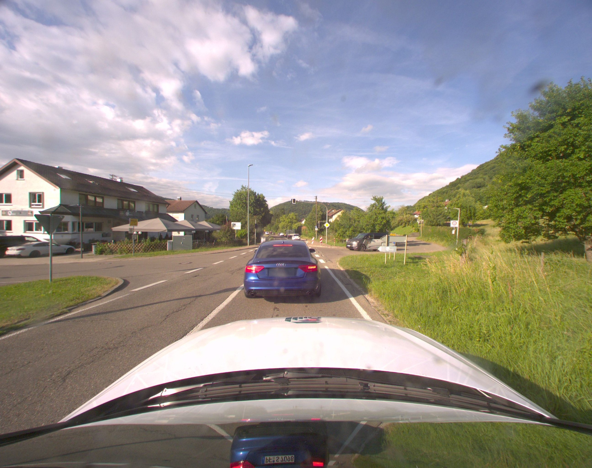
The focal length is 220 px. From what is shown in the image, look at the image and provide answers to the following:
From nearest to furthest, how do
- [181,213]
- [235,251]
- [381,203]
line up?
1. [235,251]
2. [381,203]
3. [181,213]

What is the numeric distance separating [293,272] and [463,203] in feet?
151

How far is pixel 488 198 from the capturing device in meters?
13.0

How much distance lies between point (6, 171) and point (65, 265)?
21.7m

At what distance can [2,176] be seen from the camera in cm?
2527

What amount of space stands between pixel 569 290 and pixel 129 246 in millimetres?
28421

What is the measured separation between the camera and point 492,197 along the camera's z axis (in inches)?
478

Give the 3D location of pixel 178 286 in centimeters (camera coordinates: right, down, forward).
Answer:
(-380, 166, 689)

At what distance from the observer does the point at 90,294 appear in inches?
239

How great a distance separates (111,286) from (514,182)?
1601 cm

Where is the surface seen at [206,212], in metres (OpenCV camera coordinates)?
(-23.93, -5.02, 56.77)

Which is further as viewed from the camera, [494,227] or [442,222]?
[442,222]

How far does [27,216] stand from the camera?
81.7ft

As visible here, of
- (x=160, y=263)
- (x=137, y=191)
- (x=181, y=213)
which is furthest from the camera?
(x=181, y=213)

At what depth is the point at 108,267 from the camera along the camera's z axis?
524 inches

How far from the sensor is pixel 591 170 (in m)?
8.19

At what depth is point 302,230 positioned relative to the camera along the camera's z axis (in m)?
77.6

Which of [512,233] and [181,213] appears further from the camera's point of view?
[181,213]

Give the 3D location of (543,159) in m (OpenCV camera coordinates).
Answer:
(10.99, -3.25, 10.02)

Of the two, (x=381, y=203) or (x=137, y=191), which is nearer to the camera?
(x=381, y=203)

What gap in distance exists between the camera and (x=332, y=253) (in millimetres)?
17207

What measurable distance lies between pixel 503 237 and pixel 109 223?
40592 millimetres

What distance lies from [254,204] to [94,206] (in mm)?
43317
